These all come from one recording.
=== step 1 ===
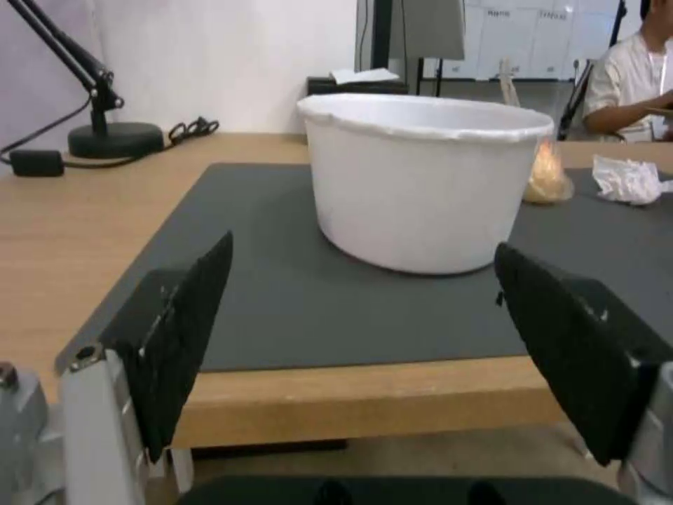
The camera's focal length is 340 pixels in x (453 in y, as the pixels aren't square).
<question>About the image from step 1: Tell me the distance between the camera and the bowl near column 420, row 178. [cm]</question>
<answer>24.5</answer>
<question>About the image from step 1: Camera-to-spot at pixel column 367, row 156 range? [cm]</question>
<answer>25.1</answer>
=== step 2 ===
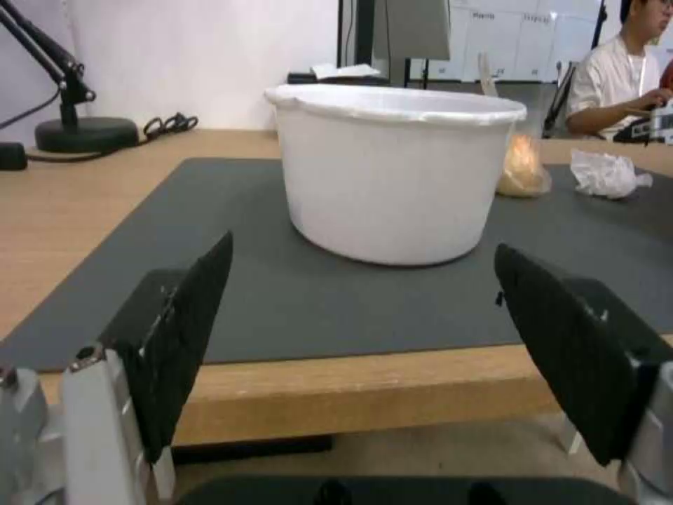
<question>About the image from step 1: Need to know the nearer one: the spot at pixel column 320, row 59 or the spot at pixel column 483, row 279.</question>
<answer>spot at pixel column 483, row 279</answer>
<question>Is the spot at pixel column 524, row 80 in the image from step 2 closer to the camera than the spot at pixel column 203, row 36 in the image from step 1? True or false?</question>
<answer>False.</answer>
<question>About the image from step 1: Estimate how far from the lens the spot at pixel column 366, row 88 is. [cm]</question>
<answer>65.2</answer>
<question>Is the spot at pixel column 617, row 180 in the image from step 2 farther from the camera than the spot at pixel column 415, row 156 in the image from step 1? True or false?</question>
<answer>True.</answer>
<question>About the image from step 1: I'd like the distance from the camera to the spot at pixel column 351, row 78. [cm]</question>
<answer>65.9</answer>
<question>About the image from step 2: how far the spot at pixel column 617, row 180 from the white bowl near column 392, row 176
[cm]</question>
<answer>38.6</answer>
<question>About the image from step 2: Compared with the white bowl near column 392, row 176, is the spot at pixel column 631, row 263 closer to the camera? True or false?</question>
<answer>False.</answer>
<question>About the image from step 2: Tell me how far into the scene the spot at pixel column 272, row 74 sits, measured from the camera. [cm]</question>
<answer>77.4</answer>
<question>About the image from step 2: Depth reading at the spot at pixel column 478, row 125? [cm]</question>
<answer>23.0</answer>
